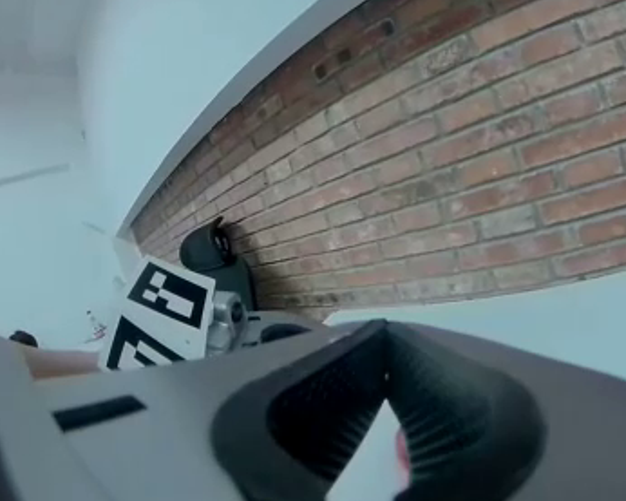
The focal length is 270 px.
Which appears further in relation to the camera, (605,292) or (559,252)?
(559,252)

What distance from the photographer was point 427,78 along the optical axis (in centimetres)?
40.9

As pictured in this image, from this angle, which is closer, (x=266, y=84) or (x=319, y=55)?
(x=319, y=55)

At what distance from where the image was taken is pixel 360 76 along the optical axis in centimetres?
49.6

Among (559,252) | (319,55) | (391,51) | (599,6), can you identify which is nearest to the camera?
(599,6)

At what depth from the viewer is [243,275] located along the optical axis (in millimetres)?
867

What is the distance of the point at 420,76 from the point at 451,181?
0.217 metres

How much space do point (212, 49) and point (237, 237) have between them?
63.5 cm

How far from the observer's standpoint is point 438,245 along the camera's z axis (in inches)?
21.23

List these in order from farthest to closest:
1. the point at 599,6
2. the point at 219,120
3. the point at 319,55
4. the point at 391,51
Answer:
the point at 219,120 → the point at 319,55 → the point at 391,51 → the point at 599,6

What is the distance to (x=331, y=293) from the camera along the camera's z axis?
0.824 meters

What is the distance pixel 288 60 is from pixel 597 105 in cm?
68.8

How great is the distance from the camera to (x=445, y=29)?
1.131ft

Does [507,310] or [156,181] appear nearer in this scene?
[507,310]

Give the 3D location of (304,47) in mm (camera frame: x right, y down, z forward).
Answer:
(-48, -471, 553)

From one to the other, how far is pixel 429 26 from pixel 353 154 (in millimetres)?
318

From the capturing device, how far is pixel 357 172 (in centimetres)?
60.2

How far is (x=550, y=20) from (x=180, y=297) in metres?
0.604

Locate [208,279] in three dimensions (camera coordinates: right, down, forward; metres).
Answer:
(-0.088, 0.026, 0.243)

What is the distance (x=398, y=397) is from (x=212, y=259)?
0.944 meters

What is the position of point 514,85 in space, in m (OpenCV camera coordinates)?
(0.325, -0.271, 0.314)

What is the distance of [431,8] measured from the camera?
1.122 ft

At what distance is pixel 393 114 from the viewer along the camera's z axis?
48.6 centimetres
